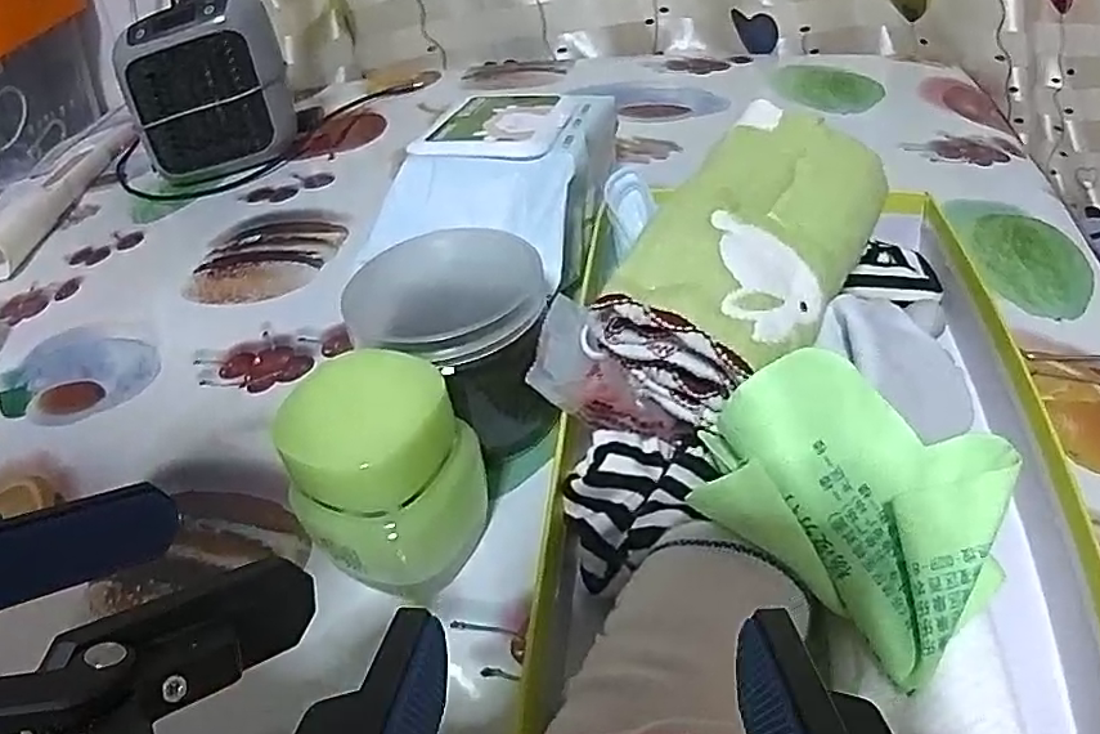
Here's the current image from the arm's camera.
- Discarding the one that sits lower in the picture, which of the grey lid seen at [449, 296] or the green jar is kept? Format: JSON
- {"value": "the grey lid"}
- Printing this photo line by line beginning at the top, would the green jar start printing earlier than the grey lid? Format: JSON
- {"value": "no"}
